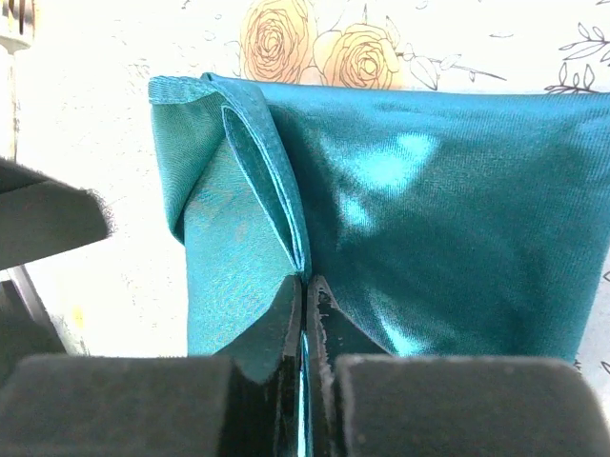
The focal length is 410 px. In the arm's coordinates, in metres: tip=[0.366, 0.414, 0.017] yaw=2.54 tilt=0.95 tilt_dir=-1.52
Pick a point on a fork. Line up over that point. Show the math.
Fork: pixel (8, 21)
Going straight down, the gripper lands at: (323, 277)
Error right in the picture ≈ -0.274 m
Error up in the picture ≈ 0.145 m
Picture right, in the arm's axes = (cos(yaw), sin(yaw)) = (cos(2.54), sin(2.54)) = (-0.824, 0.566)
Picture up, in the arm's axes = (-sin(yaw), cos(yaw)) = (-0.566, -0.824)
Move = error right × picture right + error up × picture up = -0.274 × (-0.824, 0.566) + 0.145 × (-0.566, -0.824) = (0.144, -0.275) m
Target = tip + move = (0.366, 0.414) + (0.144, -0.275) = (0.510, 0.139) m
Distance to move = √(0.144² + (-0.275)²) = 0.310 m
Lined up before moving (within 0.02 m)? 0.310 ≥ 0.02, so no
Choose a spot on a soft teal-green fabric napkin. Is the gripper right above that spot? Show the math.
Soft teal-green fabric napkin: pixel (434, 197)
Going straight down, the gripper lands at: (323, 277)
Error right in the picture ≈ 0.047 m
Error up in the picture ≈ 0.034 m
Picture right, in the arm's axes = (cos(yaw), sin(yaw)) = (cos(2.54), sin(2.54)) = (-0.824, 0.566)
Picture up, in the arm's axes = (-sin(yaw), cos(yaw)) = (-0.566, -0.824)
Move = error right × picture right + error up × picture up = 0.047 × (-0.824, 0.566) + 0.034 × (-0.566, -0.824) = (-0.058, -0.001) m
Target = tip + move = (0.366, 0.414) + (-0.058, -0.001) = (0.308, 0.413) m
Distance to move = √((-0.058)² + (-0.001)²) = 0.058 m
Lined up (within 0.02 m)? 0.058 ≥ 0.02, so no
